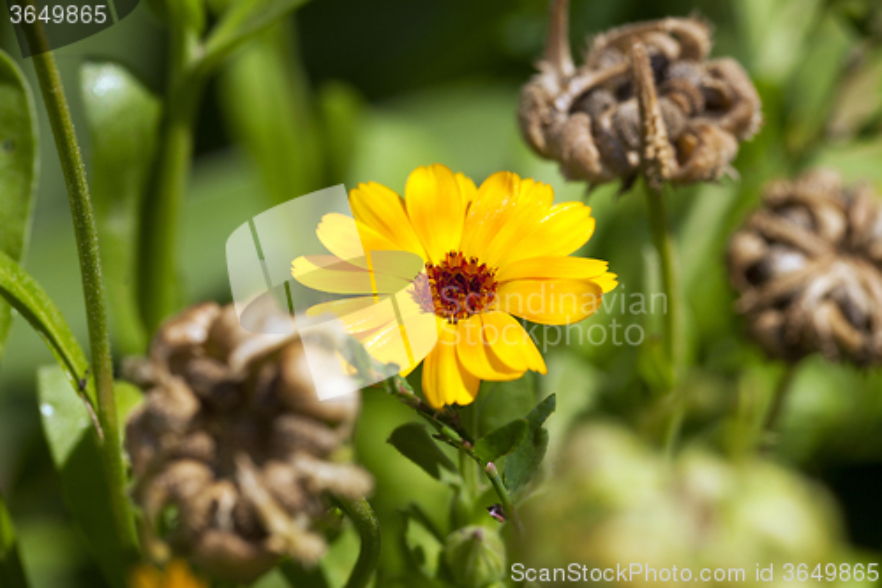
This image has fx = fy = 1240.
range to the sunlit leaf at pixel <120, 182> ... 233 mm
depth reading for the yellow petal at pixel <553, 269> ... 165 mm
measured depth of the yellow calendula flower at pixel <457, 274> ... 168 mm
